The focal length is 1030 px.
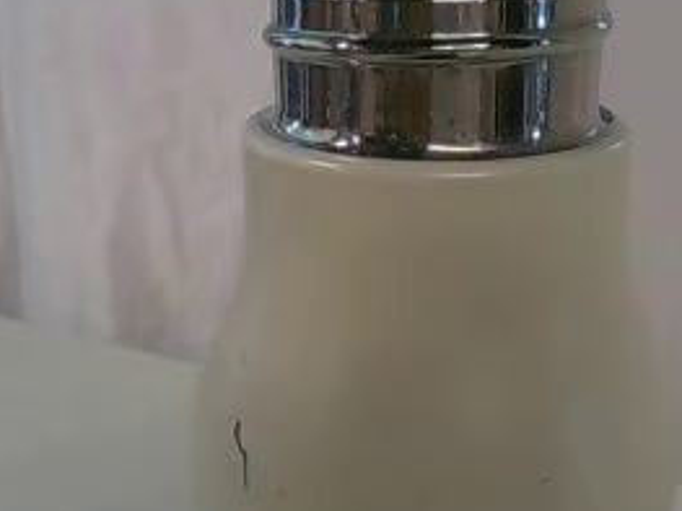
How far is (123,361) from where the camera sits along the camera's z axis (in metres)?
0.590

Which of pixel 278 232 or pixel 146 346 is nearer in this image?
pixel 278 232

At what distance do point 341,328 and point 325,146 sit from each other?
2.0cm

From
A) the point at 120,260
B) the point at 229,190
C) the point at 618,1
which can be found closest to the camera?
the point at 618,1

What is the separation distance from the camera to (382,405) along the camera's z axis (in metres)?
0.114

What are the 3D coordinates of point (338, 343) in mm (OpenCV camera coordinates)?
(0, 10, 115)

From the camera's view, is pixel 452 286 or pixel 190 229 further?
pixel 190 229

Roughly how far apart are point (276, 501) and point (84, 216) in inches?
22.92

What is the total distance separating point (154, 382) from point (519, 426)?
0.468 m

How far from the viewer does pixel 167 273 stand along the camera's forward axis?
0.658 m

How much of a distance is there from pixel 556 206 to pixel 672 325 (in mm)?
404

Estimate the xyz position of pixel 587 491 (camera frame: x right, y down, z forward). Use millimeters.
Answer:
(30, 28, 121)

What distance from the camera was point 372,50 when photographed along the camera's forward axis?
0.110 m

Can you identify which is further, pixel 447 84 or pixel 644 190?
pixel 644 190

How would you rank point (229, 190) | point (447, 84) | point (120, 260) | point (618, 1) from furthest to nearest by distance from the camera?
1. point (120, 260)
2. point (229, 190)
3. point (618, 1)
4. point (447, 84)

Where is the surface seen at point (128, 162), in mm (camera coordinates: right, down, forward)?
(-132, -58, 649)

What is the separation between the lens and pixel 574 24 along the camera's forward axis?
0.367ft

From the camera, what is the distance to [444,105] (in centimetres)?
10.9

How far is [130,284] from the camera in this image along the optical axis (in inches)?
26.60

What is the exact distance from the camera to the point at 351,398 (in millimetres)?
115

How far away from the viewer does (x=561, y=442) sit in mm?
117

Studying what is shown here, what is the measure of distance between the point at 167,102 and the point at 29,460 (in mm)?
238

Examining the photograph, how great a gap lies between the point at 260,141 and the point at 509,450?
1.81 inches
